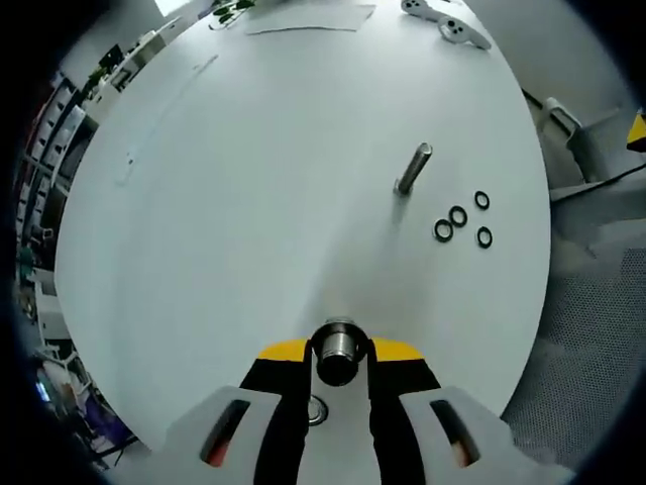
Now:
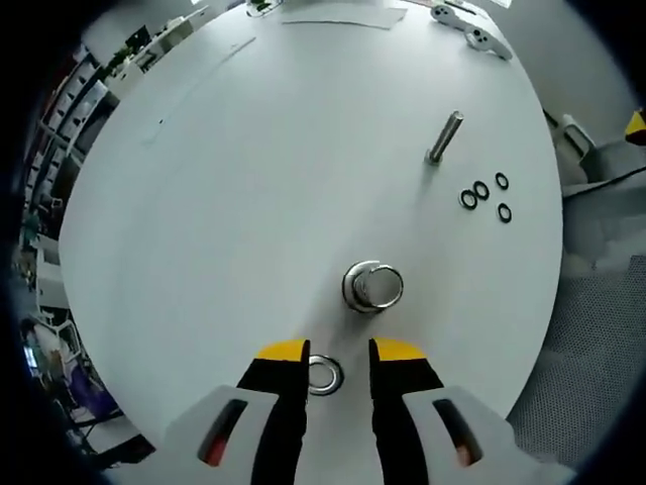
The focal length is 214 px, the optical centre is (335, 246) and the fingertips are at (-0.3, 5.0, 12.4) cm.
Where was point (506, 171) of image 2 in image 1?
[486, 187]
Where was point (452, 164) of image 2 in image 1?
[424, 190]
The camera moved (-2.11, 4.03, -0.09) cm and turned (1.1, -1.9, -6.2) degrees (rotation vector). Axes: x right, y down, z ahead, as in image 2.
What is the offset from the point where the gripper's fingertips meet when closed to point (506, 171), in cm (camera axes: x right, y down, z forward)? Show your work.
Match in image 1: (486, 187)
Lens distortion: too large to triangulate
Depth by eye ~ 16.3 cm
Right of the camera ~ 18.1 cm
Down from the camera ~ -7.9 cm
Offset = (right, down, depth) - fingertips = (18.1, -7.9, 16.3) - (-0.3, 5.0, 12.4) = (18.4, -12.9, 3.9) cm
Between the fingers? no
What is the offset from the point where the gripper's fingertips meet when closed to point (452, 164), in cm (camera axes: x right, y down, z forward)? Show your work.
Match in image 1: (424, 190)
Lens distortion: too large to triangulate
Depth by eye ~ 16.6 cm
Right of the camera ~ 10.8 cm
Down from the camera ~ -7.6 cm
Offset = (right, down, depth) - fingertips = (10.8, -7.6, 16.6) - (-0.3, 5.0, 12.4) = (11.1, -12.6, 4.2) cm
Between the fingers? no
